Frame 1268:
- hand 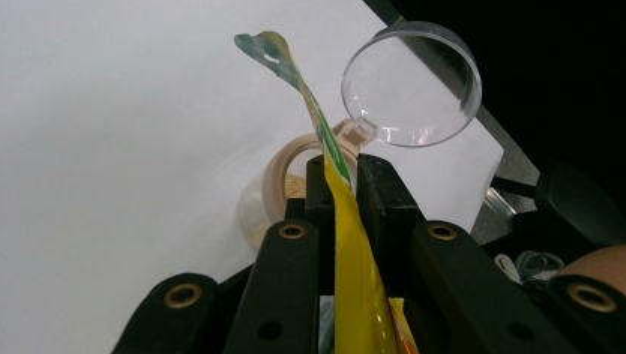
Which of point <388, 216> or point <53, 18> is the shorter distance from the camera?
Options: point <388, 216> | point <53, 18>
point <388, 216>
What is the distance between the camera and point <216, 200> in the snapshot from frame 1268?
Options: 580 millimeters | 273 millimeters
273 millimeters
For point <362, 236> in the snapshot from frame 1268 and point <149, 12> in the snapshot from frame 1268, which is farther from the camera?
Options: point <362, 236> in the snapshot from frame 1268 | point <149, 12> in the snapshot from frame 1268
point <149, 12> in the snapshot from frame 1268
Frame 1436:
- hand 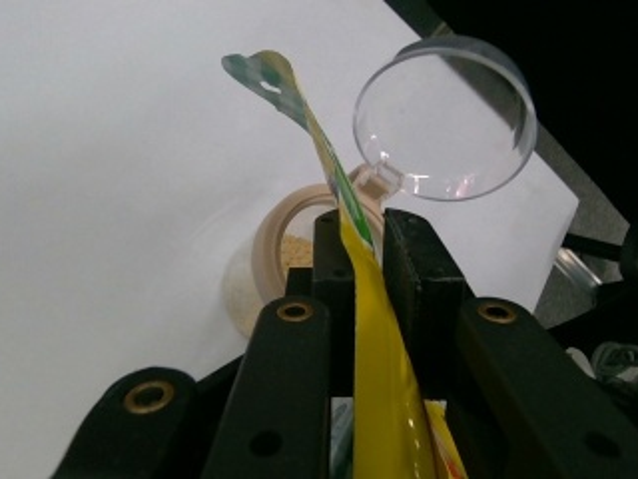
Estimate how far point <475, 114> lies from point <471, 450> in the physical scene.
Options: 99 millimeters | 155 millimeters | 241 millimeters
155 millimeters
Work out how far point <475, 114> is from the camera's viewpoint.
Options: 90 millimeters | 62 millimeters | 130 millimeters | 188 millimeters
188 millimeters
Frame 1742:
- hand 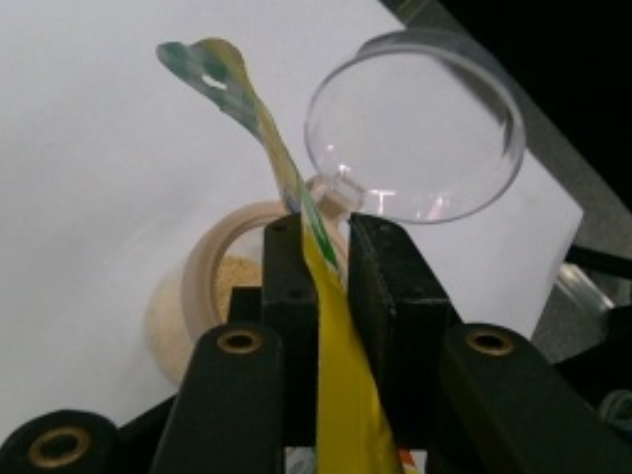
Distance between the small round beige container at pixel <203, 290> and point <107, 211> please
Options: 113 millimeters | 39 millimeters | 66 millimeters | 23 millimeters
113 millimeters
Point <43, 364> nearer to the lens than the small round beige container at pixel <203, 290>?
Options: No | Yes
No
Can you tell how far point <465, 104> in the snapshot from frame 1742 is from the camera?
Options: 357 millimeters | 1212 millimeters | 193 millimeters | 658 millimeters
193 millimeters
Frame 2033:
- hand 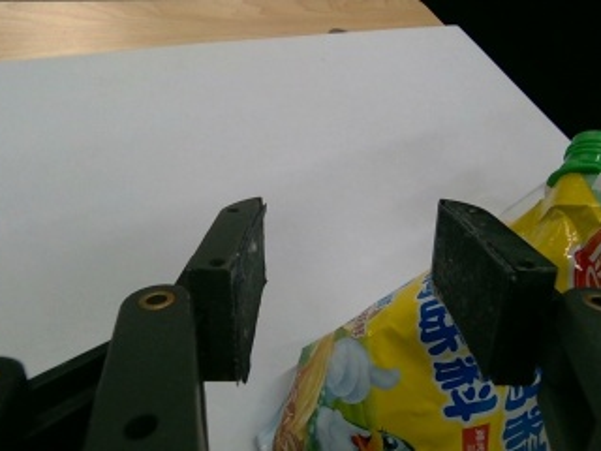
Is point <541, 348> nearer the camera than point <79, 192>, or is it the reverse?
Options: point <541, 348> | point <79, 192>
point <541, 348>
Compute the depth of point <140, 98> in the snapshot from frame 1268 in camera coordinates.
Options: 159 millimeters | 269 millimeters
269 millimeters
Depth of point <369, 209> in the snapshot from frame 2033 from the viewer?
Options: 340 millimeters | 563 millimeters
340 millimeters
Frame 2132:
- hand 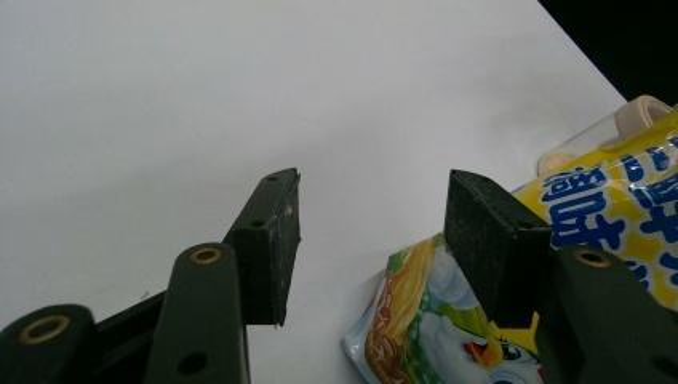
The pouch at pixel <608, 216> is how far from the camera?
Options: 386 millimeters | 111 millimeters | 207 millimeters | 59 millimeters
111 millimeters
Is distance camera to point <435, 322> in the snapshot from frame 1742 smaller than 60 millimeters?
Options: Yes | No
No
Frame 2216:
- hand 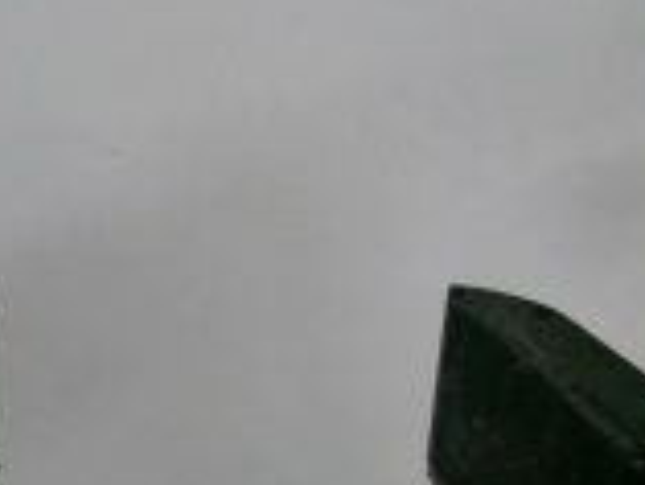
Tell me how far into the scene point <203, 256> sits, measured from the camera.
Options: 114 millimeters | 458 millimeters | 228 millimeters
228 millimeters
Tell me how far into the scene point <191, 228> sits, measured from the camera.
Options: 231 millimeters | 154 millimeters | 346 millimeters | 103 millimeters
231 millimeters
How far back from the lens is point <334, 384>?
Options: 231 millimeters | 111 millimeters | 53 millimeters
231 millimeters
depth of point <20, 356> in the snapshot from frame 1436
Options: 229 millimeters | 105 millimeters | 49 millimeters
229 millimeters
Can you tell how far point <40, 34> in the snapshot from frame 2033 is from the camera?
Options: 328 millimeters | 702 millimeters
328 millimeters
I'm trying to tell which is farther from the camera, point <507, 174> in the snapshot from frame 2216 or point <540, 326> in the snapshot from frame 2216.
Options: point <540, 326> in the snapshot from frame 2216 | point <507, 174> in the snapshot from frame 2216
point <507, 174> in the snapshot from frame 2216
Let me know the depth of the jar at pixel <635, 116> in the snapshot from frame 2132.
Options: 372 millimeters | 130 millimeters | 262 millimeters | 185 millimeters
262 millimeters
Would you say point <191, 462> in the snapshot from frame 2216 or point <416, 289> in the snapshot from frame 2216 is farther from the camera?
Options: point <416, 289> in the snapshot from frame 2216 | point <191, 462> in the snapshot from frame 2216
point <416, 289> in the snapshot from frame 2216
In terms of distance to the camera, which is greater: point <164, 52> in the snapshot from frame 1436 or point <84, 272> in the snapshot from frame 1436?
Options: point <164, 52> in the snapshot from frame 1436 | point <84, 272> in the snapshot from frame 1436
point <164, 52> in the snapshot from frame 1436
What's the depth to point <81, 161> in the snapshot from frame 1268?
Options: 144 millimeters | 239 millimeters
239 millimeters
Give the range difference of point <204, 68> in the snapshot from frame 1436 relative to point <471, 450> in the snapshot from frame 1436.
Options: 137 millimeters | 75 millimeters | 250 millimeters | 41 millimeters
250 millimeters
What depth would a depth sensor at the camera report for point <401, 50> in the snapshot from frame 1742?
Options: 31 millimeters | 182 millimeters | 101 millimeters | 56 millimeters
182 millimeters
